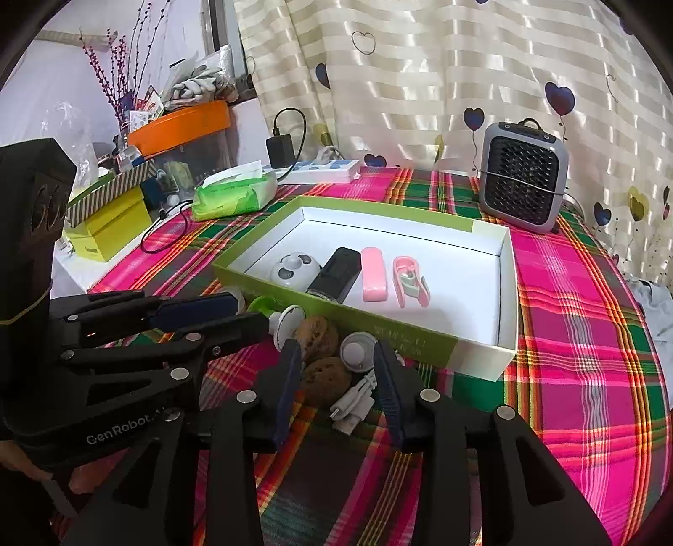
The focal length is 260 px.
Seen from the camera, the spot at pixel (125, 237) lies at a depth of 39 cm.
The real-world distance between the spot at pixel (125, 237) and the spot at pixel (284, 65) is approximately 47 cm.
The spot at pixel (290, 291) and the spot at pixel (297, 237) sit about 13 cm from each other.
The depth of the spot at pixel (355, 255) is 22 cm.
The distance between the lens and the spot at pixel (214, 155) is 54 cm.
